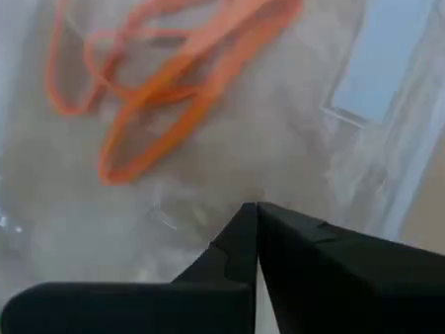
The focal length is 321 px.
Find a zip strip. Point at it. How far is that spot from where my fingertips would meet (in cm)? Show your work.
Where the fingertips would meet: pixel (257, 214), depth ≈ 10.9 cm
Zip strip: pixel (382, 48), depth ≈ 10.6 cm
Ahead = object depth − fingertip depth = 10.6 − 10.9 = -0.3 cm
Right of the fingertips ≈ 4.1 cm
Down from the fingertips ≈ -5.5 cm
Total distance = √(ahead² + right² + down²) = √((-0.3)² + 4.1² + (-5.5)²) = 6.9 cm
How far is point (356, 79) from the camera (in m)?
0.106
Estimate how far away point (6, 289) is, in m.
0.106
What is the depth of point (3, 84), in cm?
9.9
